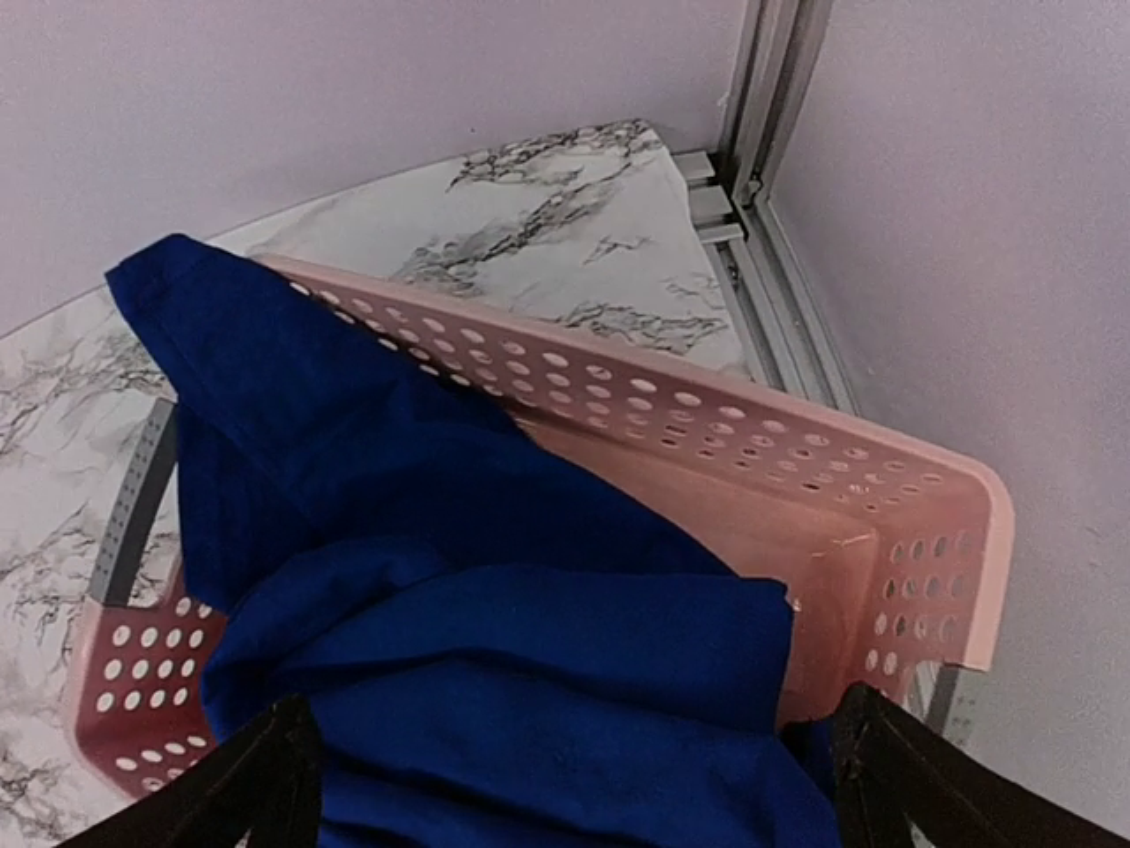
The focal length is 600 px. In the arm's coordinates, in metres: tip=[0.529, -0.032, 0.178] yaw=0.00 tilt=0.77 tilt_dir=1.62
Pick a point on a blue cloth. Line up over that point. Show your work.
Blue cloth: at (527, 663)
Going straight down, the gripper lands at: (590, 683)
Error right in the image ≈ -0.019 m
Error up in the image ≈ 0.007 m
Image right, in the arm's axes = (cos(yaw), sin(yaw)) = (cos(0.00), sin(0.00)) = (1.000, 0.000)
Image up, in the arm's axes = (-sin(yaw), cos(yaw)) = (0.000, 1.000)
Move = error right × image right + error up × image up = -0.019 × (1.000, 0.000) + 0.007 × (0.000, 1.000) = (-0.019, 0.007) m
New position = tip + move = (0.529, -0.032) + (-0.019, 0.007) = (0.510, -0.025) m
Length of the move = √((-0.019)² + 0.007²) = 0.02025 m
Lined up before moving (within 0.02 m)? 0.02025 ≥ 0.02, so no
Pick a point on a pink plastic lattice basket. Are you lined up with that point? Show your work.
Pink plastic lattice basket: at (885, 529)
Going straight down, the gripper lands at: (590, 683)
Error right in the image ≈ 0.125 m
Error up in the image ≈ 0.048 m
Image right, in the arm's axes = (cos(yaw), sin(yaw)) = (cos(0.00), sin(0.00)) = (1.000, 0.000)
Image up, in the arm's axes = (-sin(yaw), cos(yaw)) = (0.000, 1.000)
Move = error right × image right + error up × image up = 0.125 × (1.000, 0.000) + 0.048 × (0.000, 1.000) = (0.125, 0.048) m
New position = tip + move = (0.529, -0.032) + (0.125, 0.048) = (0.654, 0.016) m
Length of the move = √(0.125² + 0.048²) = 0.134 m
Lined up (within 0.02 m)? 0.134 ≥ 0.02, so no
